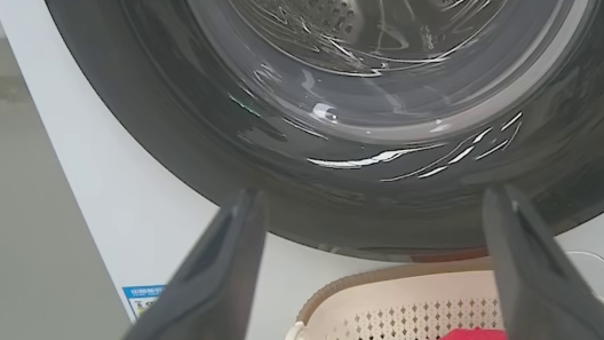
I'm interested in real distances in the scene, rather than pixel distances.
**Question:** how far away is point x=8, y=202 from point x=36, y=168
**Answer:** 11.0 cm

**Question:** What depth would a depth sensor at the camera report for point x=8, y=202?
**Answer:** 111.2 cm

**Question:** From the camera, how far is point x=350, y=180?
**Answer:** 50.1 cm

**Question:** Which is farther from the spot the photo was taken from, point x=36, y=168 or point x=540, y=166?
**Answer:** point x=36, y=168

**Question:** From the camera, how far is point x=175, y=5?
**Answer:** 46.1 cm

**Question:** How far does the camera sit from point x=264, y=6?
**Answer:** 48.8 cm

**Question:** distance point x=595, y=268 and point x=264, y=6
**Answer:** 44.4 cm

